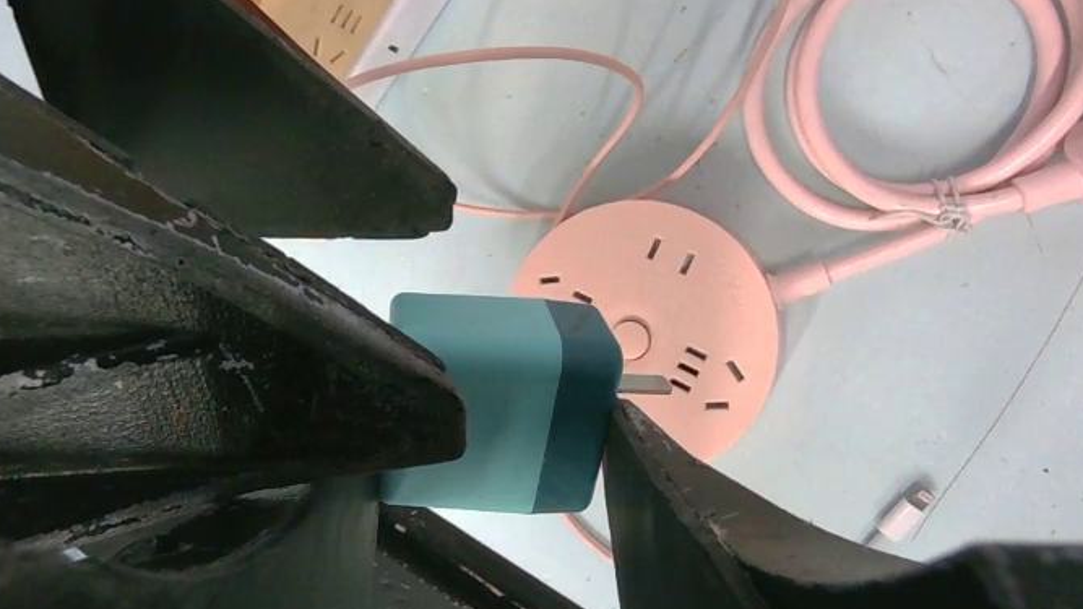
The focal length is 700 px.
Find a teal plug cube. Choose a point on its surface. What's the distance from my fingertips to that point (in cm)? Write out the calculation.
Where the fingertips would meet: pixel (495, 418), depth ≈ 14.9 cm
Teal plug cube: pixel (502, 403), depth ≈ 13.0 cm
Forward = object depth - fingertip depth = 13.0 - 14.9 = -1.9 cm
Right of the fingertips ≈ 0.1 cm
Down from the fingertips ≈ -0.5 cm
Distance = √(forward² + right² + down²) = √((-1.9)² + 0.1² + (-0.5)²) = 2.0 cm
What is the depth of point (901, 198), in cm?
22.4
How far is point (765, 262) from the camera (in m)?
0.259
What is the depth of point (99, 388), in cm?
8.1
